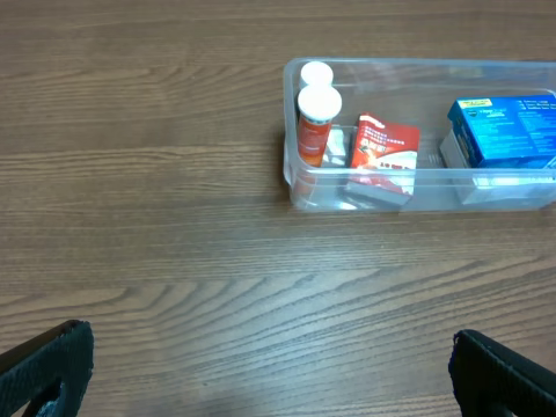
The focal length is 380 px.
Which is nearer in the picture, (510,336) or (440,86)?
(510,336)

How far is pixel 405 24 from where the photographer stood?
549 mm

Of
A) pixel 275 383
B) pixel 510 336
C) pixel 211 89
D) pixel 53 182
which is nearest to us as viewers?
pixel 275 383

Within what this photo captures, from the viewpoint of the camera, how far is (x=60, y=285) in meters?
0.355

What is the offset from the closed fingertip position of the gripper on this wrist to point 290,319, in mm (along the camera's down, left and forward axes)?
(71, -14, 264)

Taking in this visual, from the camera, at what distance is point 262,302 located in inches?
14.30

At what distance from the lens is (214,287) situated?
366mm

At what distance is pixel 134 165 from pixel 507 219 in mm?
422

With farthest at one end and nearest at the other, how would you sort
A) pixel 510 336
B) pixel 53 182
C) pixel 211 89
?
pixel 211 89
pixel 53 182
pixel 510 336

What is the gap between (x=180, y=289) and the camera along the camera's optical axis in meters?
0.362

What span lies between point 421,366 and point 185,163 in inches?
12.46

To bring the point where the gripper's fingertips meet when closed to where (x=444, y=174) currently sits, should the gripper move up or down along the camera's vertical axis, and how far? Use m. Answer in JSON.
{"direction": "up", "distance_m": 0.064}

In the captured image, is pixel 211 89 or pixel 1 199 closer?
pixel 1 199

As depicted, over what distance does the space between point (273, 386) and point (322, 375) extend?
0.045m

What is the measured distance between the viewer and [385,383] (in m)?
0.341

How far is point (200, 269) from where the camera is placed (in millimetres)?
372

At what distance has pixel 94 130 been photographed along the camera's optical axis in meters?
0.432

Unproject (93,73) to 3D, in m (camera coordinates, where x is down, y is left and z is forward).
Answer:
(-0.171, 0.233, 0.468)

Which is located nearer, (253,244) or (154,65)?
(253,244)

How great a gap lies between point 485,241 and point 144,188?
14.77 inches

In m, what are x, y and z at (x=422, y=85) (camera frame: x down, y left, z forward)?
(-0.132, -0.154, 0.404)

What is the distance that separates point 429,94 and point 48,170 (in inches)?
16.87

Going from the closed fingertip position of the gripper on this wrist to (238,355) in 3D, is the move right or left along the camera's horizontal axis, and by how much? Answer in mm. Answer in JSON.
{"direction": "left", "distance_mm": 34}

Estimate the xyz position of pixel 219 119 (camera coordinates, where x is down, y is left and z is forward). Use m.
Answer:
(-0.106, 0.070, 0.451)

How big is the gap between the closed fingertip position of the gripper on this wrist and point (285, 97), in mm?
289

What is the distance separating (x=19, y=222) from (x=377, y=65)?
1.304 ft

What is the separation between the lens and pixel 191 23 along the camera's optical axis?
518mm
